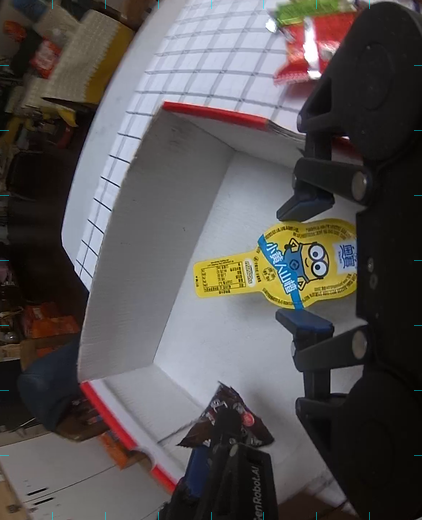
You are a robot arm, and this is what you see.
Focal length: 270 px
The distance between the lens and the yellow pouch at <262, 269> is 15.3 centimetres.
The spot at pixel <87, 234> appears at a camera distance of 42.8 centimetres.
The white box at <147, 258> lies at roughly 24.8 centimetres from the camera.
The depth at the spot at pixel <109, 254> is 21.5 centimetres.
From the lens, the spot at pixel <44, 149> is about 254.8 centimetres away.
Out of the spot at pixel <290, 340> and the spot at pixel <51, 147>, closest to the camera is the spot at pixel <290, 340>.
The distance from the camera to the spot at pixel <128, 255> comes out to 23.0 centimetres.
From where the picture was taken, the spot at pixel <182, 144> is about 21.1 centimetres away.
